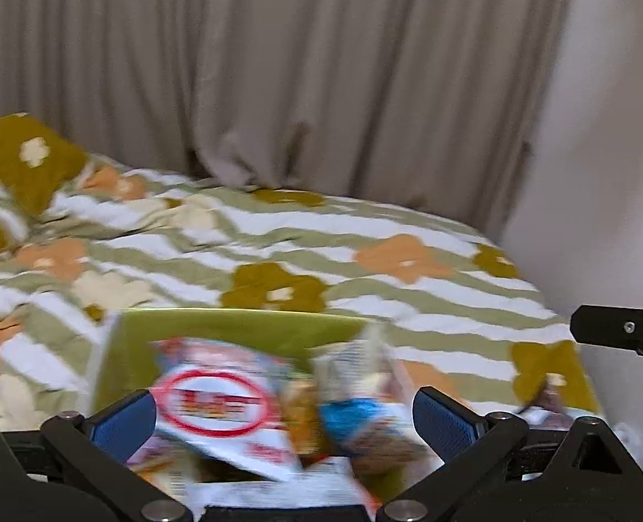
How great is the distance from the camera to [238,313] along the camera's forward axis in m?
0.359

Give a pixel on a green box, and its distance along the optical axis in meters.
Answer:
(231, 328), 0.361 meters

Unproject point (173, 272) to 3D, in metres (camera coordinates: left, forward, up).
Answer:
(0.328, 0.870, -0.021)

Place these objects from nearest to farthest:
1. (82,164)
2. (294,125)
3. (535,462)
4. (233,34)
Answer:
(535,462), (82,164), (233,34), (294,125)

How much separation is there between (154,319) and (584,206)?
132.1 centimetres

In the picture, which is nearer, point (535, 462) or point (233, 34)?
point (535, 462)

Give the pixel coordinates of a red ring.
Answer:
(217,407)

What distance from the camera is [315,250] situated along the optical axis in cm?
107.0

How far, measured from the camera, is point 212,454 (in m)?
0.215

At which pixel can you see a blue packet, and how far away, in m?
(355,413), 0.270 m

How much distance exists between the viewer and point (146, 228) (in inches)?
37.87

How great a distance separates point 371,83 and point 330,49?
0.193 metres

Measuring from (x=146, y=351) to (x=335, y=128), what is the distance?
1.144m

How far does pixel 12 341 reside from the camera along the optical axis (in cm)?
54.4

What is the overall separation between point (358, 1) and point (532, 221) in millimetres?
986

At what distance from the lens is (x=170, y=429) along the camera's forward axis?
217 millimetres

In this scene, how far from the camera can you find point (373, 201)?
5.082ft

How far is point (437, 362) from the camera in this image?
826 mm

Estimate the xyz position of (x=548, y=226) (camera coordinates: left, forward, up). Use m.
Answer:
(-0.819, 1.315, 0.140)

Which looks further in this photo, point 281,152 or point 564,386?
point 281,152
